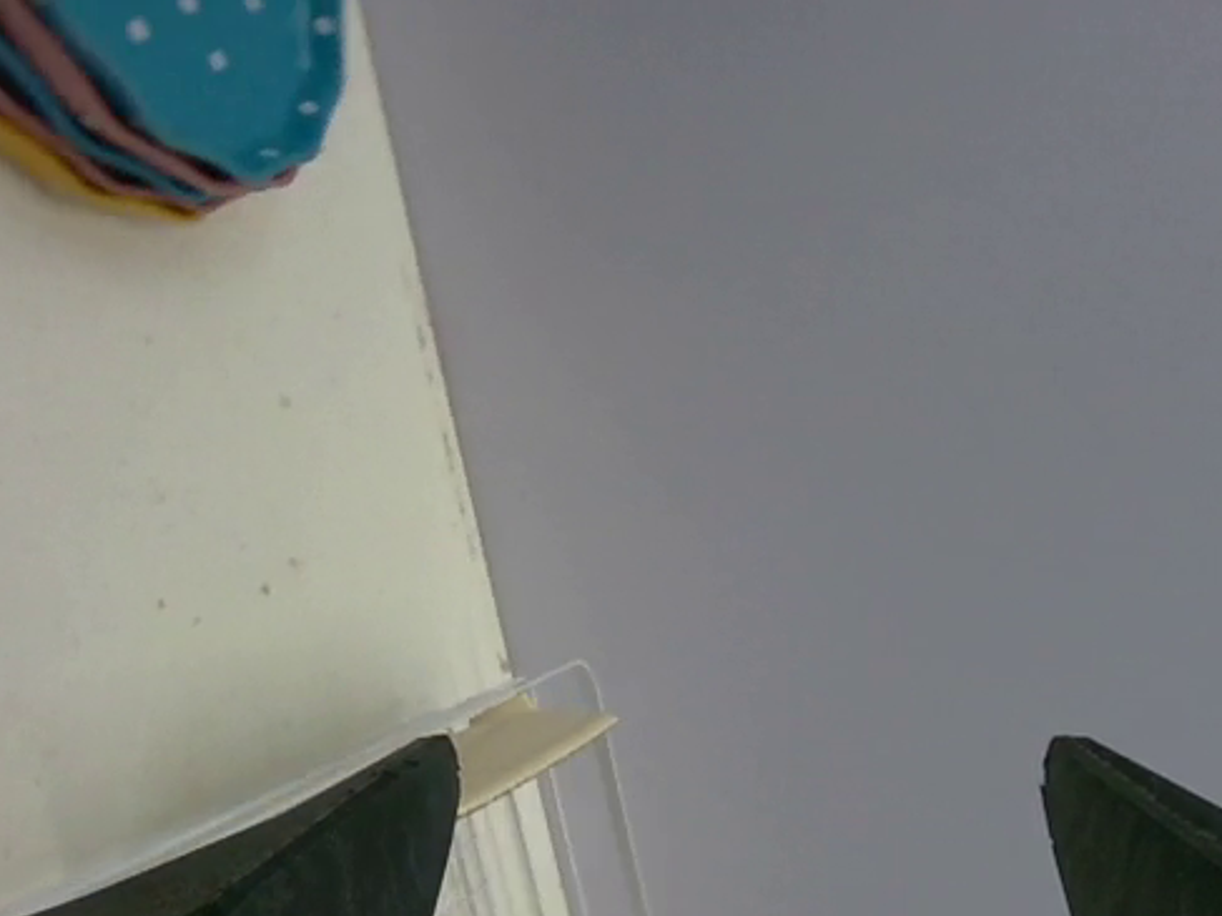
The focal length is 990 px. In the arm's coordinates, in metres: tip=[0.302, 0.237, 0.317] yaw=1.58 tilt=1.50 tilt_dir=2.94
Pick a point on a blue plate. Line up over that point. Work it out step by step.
Blue plate: at (227, 76)
Where the gripper would land: left of the image
Error right in the image ~ 0.040 m
Error up in the image ~ 0.364 m
Image right, in the arm's axes = (cos(yaw), sin(yaw)) = (cos(1.58), sin(1.58)) = (-0.009, 1.000)
Image up, in the arm's axes = (-sin(yaw), cos(yaw)) = (-1.000, -0.009)
Move = error right * image right + error up * image up = 0.040 * (-0.009, 1.000) + 0.364 * (-1.000, -0.009) = (-0.364, 0.037) m
Goal = tip + move = (0.302, 0.237) + (-0.364, 0.037) = (-0.062, 0.274) m
Distance to move = sqrt((-0.364)**2 + 0.037**2) = 0.366 m
Lined up before the move (within 0.02 m)? 0.366 >= 0.02, so no
